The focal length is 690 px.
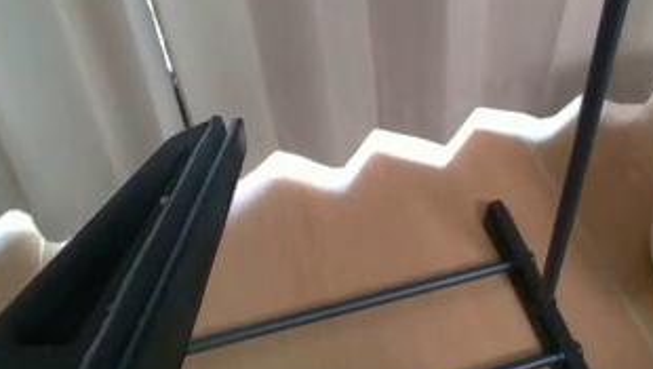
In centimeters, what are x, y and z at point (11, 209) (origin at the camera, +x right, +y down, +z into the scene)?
(-47.7, 3.8, 116.1)

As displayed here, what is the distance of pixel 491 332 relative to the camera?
3.253ft

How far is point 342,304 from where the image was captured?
1.035 metres

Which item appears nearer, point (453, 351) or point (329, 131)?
point (453, 351)

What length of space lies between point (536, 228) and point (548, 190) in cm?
9.2

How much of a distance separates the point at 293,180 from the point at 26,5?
0.491 meters

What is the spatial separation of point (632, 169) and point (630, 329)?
0.339 m

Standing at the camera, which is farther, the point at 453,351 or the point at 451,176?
the point at 451,176

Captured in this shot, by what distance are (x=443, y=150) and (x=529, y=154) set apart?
0.520ft

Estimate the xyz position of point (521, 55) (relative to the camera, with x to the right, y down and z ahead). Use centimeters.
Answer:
(33.7, -22.4, 116.1)

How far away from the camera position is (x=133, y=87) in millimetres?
993

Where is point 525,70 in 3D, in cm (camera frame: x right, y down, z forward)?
(35.1, -20.1, 118.2)

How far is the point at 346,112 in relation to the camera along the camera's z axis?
114.4 centimetres

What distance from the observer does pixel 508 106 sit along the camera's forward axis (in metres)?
1.247

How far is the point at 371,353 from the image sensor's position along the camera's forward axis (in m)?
0.991

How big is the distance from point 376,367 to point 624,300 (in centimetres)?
38.8

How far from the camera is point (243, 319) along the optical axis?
3.458 feet

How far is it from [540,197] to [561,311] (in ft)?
0.748

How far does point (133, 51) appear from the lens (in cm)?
94.0

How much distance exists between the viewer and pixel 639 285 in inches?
39.92

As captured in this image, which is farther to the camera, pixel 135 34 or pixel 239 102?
pixel 239 102
